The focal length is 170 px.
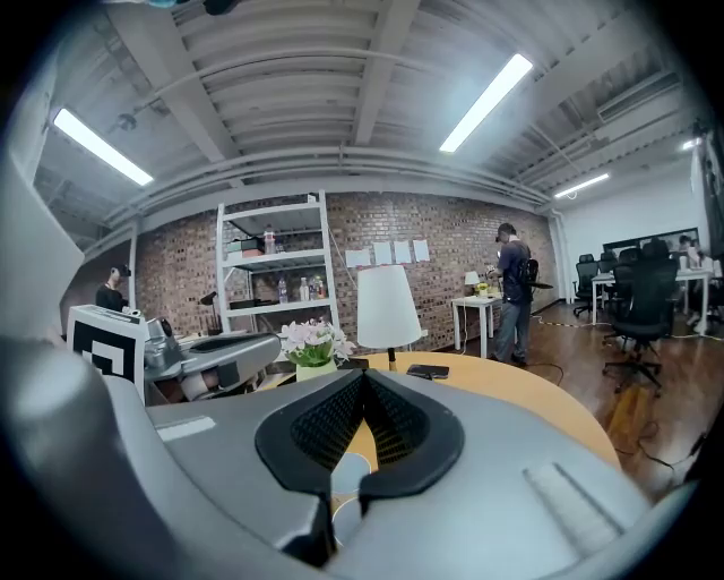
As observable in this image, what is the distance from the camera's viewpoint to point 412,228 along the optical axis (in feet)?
7.229

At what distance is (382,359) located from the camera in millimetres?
744

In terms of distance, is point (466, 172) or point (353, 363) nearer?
point (353, 363)

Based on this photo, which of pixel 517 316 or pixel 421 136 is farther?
pixel 421 136

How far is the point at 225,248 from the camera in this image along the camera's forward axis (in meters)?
1.735

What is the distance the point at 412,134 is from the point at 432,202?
3.261 ft

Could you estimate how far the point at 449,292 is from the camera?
227.0 cm

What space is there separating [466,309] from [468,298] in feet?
0.957

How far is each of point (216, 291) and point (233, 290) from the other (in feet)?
0.836

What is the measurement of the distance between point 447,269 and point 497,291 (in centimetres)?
88.1

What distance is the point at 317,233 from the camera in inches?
77.05

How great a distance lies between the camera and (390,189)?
2171 mm

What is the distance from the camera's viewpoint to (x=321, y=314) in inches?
75.83

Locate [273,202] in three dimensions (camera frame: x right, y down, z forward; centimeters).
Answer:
(-116.5, -106.6, 187.6)

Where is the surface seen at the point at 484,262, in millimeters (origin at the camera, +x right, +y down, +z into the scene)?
(1954, -395, 2441)

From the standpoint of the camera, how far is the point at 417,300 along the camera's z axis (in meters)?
2.168

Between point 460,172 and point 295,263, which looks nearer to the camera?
point 295,263

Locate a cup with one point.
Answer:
[350,470]
